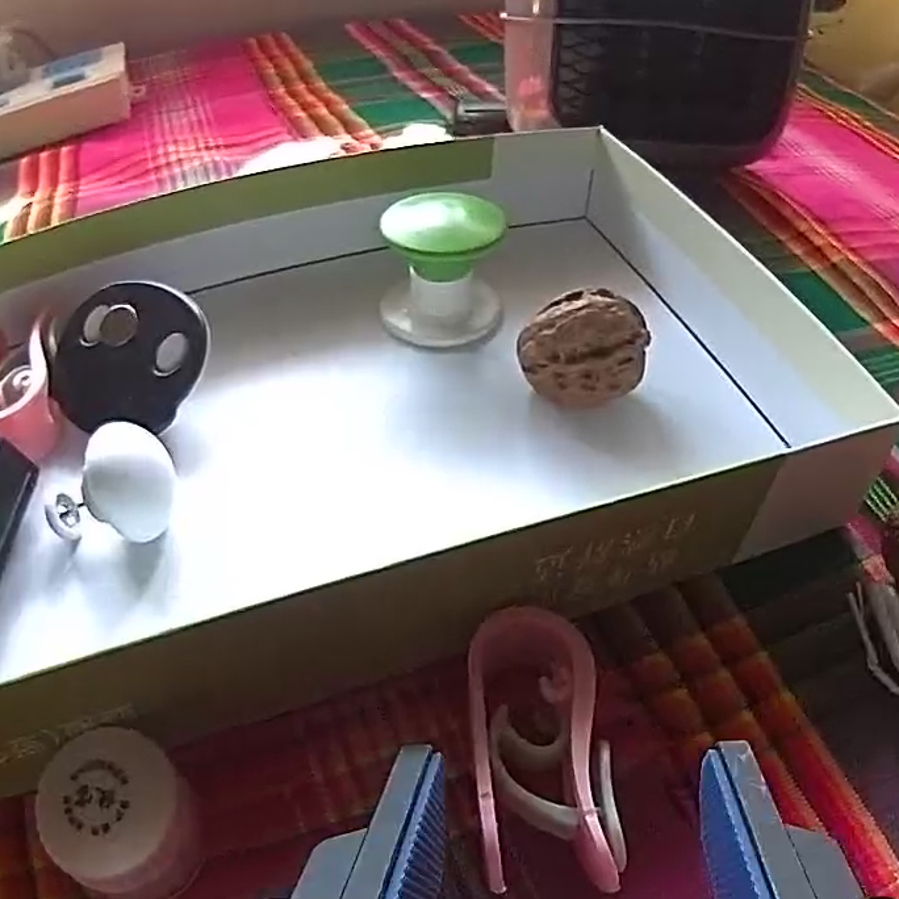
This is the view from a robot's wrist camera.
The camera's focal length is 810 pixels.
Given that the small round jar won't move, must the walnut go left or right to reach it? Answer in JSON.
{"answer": "left"}

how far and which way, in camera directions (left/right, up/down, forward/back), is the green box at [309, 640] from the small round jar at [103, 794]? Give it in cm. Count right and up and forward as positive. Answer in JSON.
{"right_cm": 3.2, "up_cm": 2.4, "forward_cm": 1.6}

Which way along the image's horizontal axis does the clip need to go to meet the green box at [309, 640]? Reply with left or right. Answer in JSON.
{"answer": "left"}

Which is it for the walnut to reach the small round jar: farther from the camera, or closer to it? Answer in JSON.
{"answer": "closer"}

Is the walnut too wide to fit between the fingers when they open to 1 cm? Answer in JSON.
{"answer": true}

